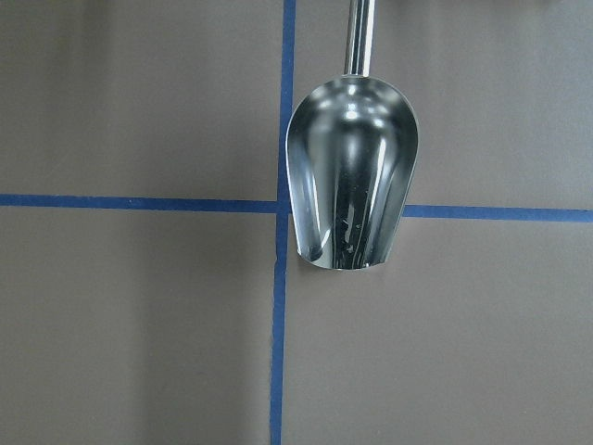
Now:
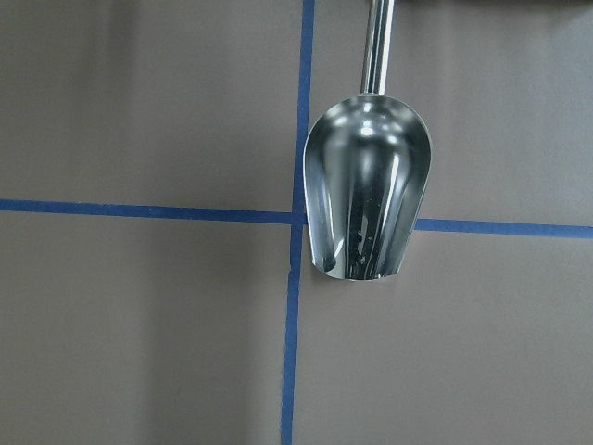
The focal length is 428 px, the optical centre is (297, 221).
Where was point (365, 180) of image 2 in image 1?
[351, 166]
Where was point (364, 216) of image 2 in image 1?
[351, 203]
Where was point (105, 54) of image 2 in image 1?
[80, 40]
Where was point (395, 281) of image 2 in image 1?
[384, 270]
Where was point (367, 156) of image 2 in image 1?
[353, 140]
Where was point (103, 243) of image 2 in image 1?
[83, 236]
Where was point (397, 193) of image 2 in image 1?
[384, 178]
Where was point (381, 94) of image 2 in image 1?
[365, 75]
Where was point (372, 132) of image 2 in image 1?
[357, 115]
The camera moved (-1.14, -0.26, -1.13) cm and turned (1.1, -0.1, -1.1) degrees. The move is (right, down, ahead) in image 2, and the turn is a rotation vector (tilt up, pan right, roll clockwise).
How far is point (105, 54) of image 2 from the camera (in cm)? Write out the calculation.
Match in image 1: (80, 40)
Lens distortion: small
Corrected for the turn = (80, 40) rotated by (-1.1, 0.1, 1.1) degrees = (86, 46)
Parallax in x = 86 - 105 = -19 px
Pixels from centre = 86 - 297 = -211 px
Depth = (focal length × move right - pixels from centre × move ahead) / parallax = (428 × (-1.14) - (-211) × (-1.13)) / (-19) = (-487.92 - 238.43) / (-19) = -726.35 / (-19) = 38.2 cm
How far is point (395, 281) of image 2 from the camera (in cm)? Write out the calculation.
Match in image 1: (384, 270)
Lens distortion: small
Corrected for the turn = (384, 270) rotated by (-1.1, 0.1, 1.1) degrees = (384, 280)
Parallax in x = 384 - 395 = -11 px
Pixels from centre = 384 - 297 = 87 px
Depth = (focal length × move right - pixels from centre × move ahead) / parallax = (428 × (-1.14) - 87 × (-1.13)) / (-11) = (-487.92 - (-98.31)) / (-11) = -389.61 / (-11) = 35.4 cm
